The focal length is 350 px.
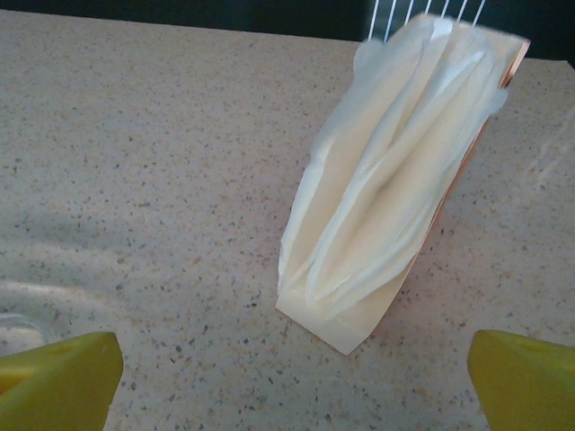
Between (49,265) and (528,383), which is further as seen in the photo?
(49,265)

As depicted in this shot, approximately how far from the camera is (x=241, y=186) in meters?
0.247

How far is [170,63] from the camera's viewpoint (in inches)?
14.00

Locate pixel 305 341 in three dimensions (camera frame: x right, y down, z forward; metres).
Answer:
(0.009, 0.062, 0.178)

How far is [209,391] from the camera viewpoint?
160 millimetres

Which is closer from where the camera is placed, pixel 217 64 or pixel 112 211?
pixel 112 211

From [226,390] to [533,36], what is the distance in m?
0.475

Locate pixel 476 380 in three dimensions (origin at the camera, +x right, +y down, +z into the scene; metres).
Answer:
(0.049, 0.042, 0.091)

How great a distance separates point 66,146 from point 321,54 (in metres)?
0.269

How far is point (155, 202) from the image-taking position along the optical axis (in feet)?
0.764

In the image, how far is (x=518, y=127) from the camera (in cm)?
31.3

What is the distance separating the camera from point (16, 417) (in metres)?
0.061

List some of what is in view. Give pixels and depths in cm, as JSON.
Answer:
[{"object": "coffee filter", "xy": [395, 171], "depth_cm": 14.0}]

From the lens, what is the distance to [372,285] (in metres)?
0.155

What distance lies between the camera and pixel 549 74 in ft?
1.251

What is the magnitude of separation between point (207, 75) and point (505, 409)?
0.347 meters

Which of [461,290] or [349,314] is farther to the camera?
[461,290]

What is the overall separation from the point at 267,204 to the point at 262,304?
0.074 metres
